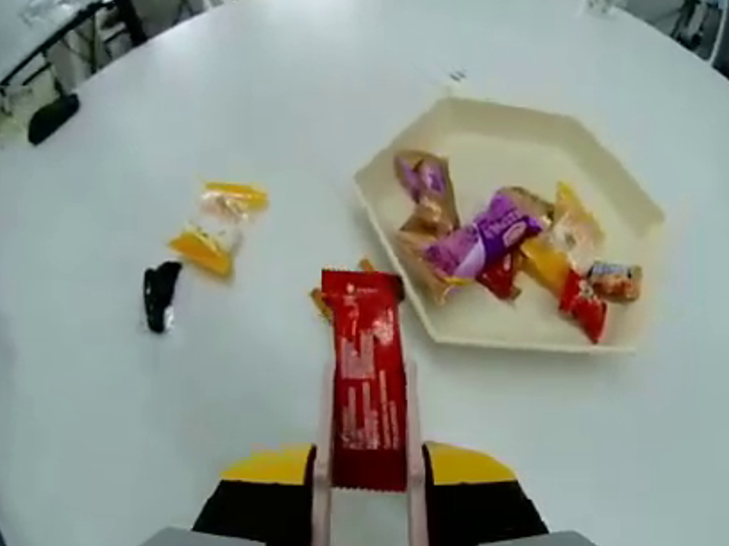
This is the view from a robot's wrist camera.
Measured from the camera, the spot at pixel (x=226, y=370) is 20.6 cm away.
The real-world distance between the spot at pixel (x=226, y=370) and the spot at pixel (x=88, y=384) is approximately 11.2 cm.
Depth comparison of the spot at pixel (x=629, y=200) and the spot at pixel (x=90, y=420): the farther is the spot at pixel (x=629, y=200).
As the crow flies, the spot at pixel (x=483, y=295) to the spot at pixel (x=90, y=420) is 26.8 cm.
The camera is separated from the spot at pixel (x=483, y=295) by 21.5 cm.
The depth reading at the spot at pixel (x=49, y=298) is 23.9 cm.
